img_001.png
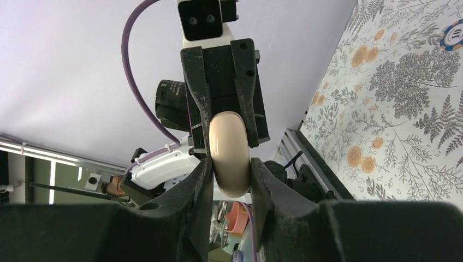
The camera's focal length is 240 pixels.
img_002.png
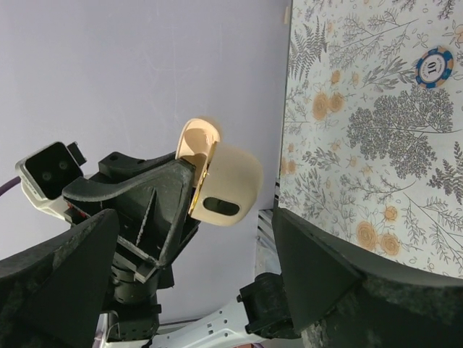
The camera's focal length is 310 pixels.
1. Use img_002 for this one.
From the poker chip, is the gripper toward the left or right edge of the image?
left
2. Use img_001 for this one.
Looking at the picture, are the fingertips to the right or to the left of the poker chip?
left
